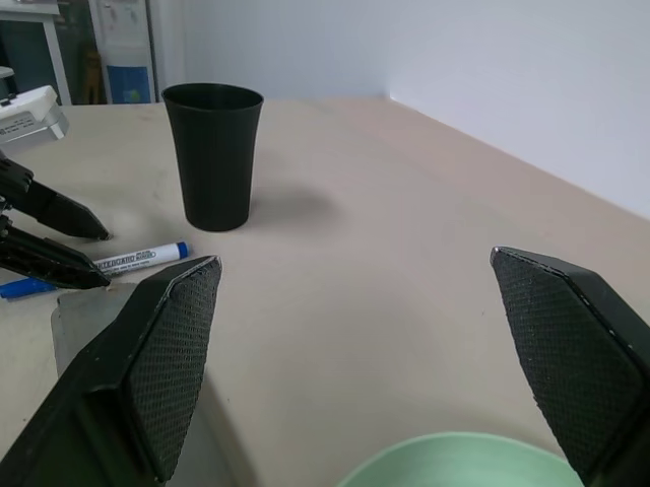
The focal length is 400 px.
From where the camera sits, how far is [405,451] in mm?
183

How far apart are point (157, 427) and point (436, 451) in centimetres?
16.2

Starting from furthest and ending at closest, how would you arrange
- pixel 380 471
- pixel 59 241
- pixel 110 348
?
pixel 59 241 → pixel 380 471 → pixel 110 348

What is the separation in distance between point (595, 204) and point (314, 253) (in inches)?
16.43

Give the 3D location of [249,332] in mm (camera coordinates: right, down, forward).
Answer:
(-47, 60, 269)

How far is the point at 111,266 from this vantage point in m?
0.29

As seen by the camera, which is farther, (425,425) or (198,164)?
(198,164)

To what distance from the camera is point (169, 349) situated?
71 mm

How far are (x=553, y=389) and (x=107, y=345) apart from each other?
80 mm

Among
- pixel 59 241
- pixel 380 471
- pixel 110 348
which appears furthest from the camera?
pixel 59 241

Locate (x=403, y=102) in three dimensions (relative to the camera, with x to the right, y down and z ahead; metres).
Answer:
(0.177, -0.292, 0.832)

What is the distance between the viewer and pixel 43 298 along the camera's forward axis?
265 millimetres

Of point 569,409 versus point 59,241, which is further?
point 59,241

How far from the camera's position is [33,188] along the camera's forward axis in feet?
0.95

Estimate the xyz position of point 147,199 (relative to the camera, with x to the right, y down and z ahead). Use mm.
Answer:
(-168, -43, 393)

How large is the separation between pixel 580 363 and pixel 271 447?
0.18 m

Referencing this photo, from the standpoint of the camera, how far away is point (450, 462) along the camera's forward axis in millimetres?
189

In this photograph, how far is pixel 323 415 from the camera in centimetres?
22.4

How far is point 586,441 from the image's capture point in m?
0.07

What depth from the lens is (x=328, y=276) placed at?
0.33 meters

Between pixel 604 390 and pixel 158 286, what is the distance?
7.7 cm

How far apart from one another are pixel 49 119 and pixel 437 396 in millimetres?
289

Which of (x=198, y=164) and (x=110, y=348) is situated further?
(x=198, y=164)
